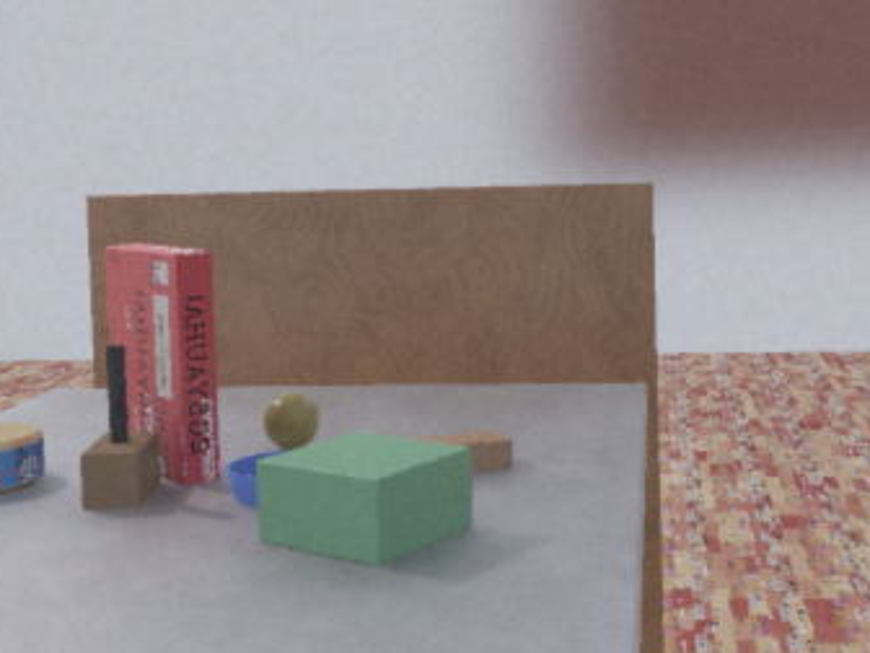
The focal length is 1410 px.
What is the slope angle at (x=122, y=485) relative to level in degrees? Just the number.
90
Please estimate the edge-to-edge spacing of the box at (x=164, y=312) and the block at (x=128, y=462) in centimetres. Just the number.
0.6
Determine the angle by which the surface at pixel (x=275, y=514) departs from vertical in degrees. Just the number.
0
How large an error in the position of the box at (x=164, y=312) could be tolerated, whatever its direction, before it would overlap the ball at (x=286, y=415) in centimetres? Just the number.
6.2
